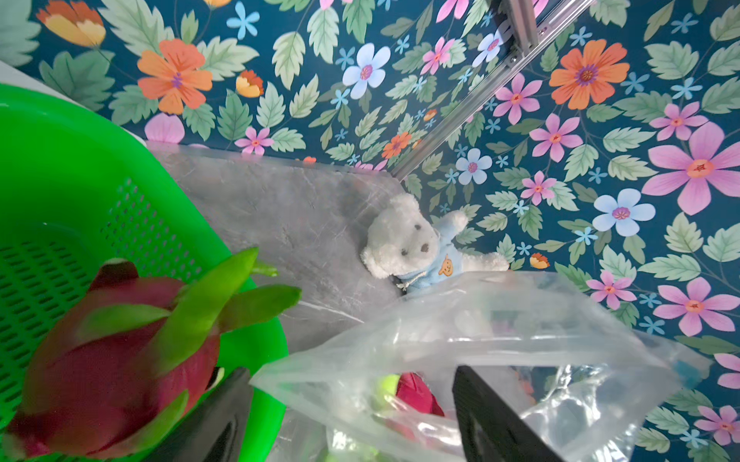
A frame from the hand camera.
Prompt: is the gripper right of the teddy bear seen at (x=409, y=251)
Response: nope

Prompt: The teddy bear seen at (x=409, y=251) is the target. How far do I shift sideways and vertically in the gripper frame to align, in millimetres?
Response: The gripper should go 86 millimetres right and 131 millimetres down.

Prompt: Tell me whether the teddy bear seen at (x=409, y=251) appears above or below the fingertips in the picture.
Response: The teddy bear seen at (x=409, y=251) appears above the fingertips in the picture.

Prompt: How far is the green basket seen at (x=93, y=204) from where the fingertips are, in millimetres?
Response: I'd put it at 251 millimetres.

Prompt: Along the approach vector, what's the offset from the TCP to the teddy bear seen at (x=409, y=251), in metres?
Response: Estimated 0.306 metres.

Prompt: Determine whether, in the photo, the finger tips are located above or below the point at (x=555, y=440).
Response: The finger tips appear above the point at (x=555, y=440) in the photo.

